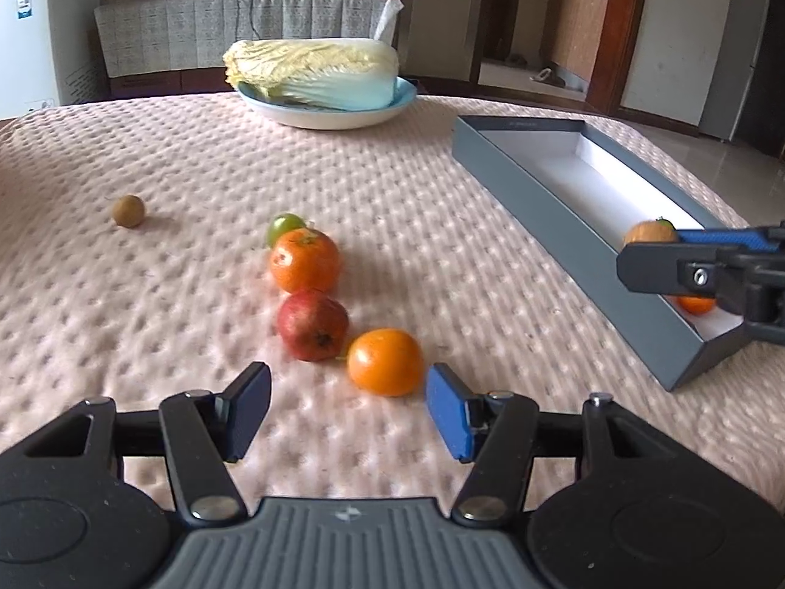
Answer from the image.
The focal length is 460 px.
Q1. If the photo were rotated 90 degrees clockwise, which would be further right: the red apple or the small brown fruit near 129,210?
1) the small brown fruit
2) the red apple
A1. 1) the small brown fruit

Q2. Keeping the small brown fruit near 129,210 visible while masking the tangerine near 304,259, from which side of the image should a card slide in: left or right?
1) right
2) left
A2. 1) right

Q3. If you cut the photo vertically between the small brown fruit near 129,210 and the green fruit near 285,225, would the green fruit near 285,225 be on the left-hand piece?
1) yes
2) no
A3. 2) no

